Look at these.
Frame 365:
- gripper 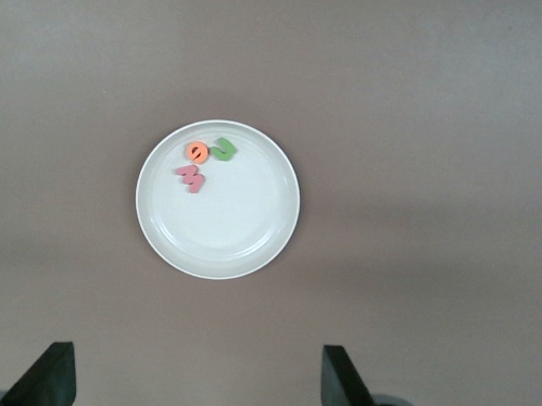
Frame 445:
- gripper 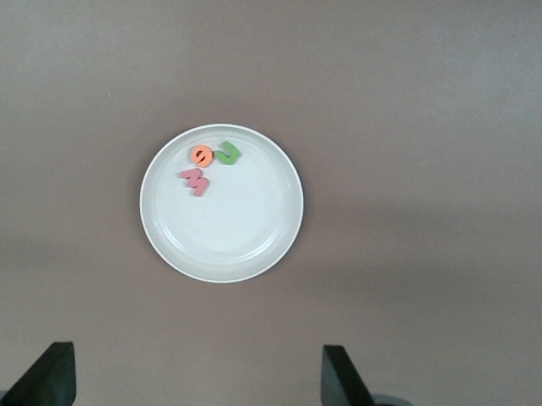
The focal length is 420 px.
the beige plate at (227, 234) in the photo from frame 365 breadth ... 7.8 in
